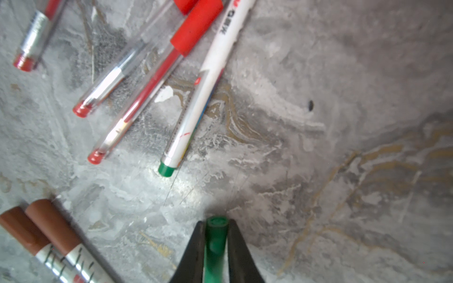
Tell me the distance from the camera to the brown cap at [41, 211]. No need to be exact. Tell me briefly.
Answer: Estimated at 111mm.
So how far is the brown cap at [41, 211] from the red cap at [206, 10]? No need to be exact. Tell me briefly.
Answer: Best guess: 163mm.
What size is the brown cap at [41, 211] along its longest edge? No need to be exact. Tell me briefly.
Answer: close to 41mm
